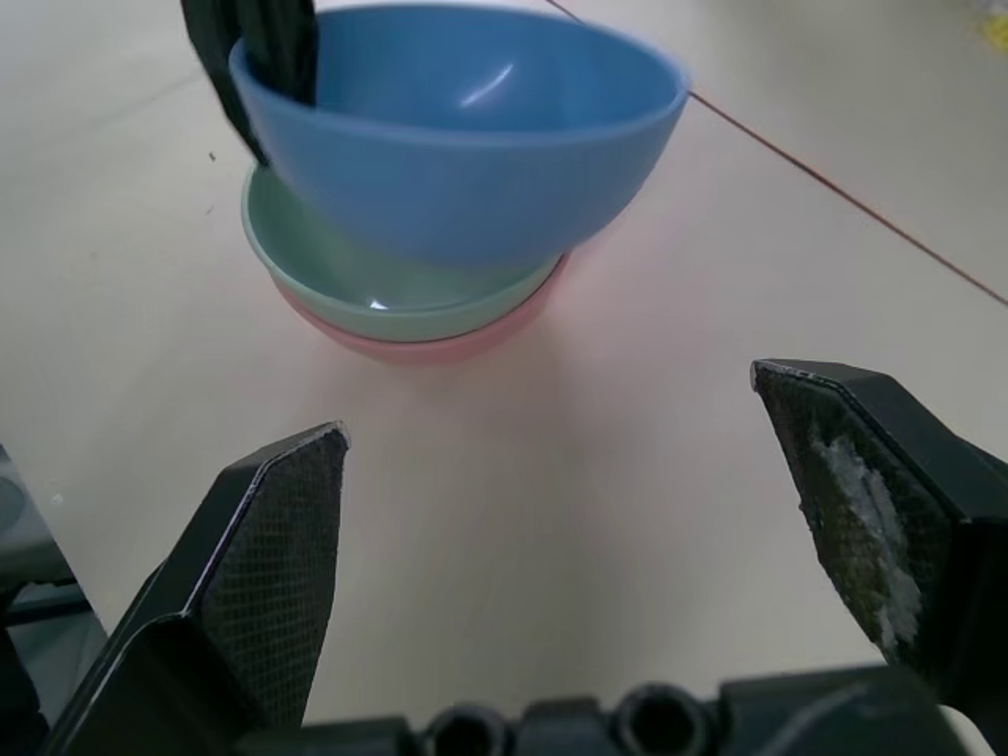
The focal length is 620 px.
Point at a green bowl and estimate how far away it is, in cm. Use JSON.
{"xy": [366, 292], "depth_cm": 27.6}
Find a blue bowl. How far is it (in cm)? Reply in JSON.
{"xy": [460, 103], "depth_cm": 24.5}
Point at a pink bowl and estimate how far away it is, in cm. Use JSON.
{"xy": [460, 347], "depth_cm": 25.5}
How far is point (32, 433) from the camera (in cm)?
25.0
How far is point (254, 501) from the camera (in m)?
0.072
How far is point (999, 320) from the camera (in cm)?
30.1
